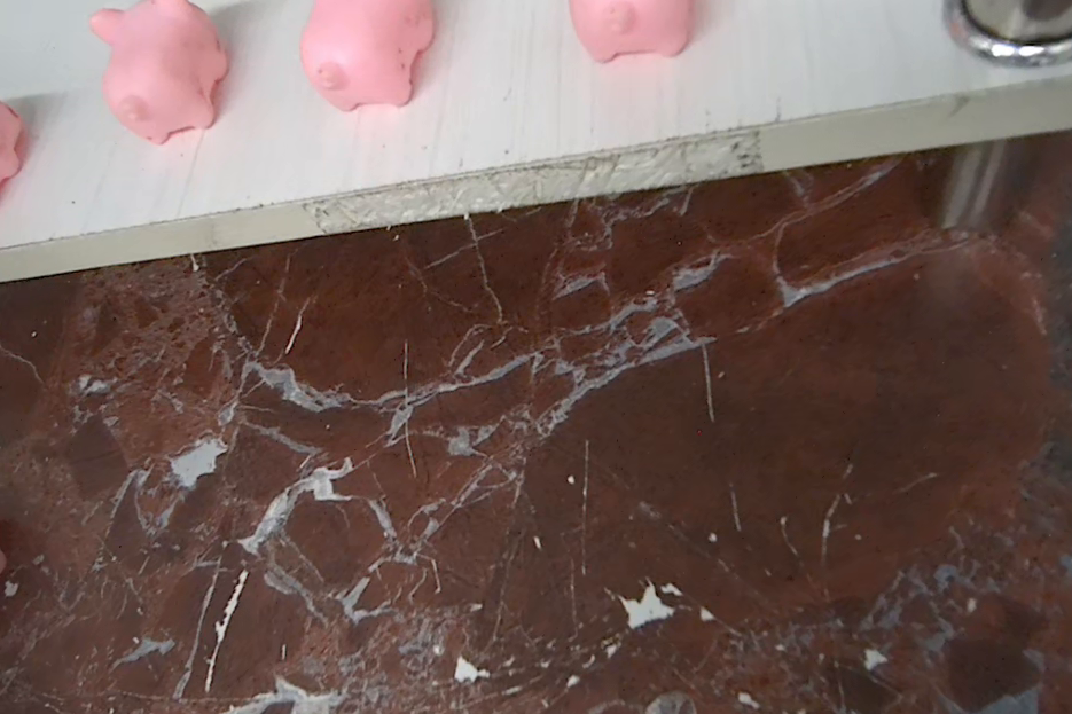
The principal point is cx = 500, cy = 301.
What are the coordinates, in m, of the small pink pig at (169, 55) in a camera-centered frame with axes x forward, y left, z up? 0.222, 0.089, 0.071
